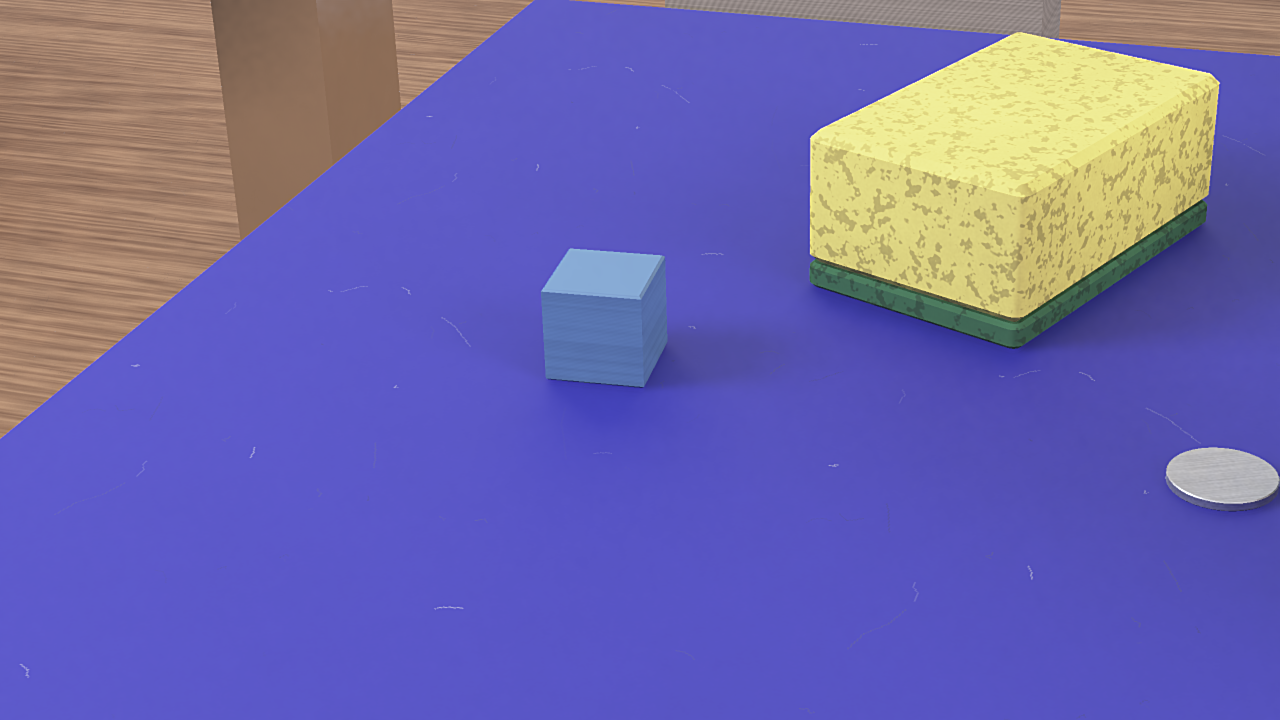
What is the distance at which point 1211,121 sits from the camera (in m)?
0.505

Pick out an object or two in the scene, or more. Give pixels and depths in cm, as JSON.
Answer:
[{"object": "coin", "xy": [1222, 479], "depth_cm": 40.9}, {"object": "cube", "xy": [604, 317], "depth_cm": 44.7}]

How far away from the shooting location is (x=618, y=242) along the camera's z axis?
1.707 ft

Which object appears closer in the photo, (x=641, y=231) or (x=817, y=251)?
(x=817, y=251)

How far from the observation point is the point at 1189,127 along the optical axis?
0.497 metres

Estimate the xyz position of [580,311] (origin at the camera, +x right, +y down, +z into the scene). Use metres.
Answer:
(-0.012, -0.010, 0.448)

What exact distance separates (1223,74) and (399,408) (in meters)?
0.285

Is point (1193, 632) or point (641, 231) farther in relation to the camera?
point (641, 231)

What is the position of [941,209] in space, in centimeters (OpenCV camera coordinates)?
(6.5, -3.2, 46.1)

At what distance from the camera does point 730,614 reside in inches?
14.85

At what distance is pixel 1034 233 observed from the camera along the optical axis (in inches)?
17.84

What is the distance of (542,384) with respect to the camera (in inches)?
17.96

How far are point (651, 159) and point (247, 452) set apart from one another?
172 millimetres

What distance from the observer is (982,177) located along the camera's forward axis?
17.83 inches

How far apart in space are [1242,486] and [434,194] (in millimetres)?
230

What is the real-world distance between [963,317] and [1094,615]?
10.9 cm

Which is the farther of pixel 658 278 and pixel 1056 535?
pixel 658 278

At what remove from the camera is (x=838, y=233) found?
48.3 cm
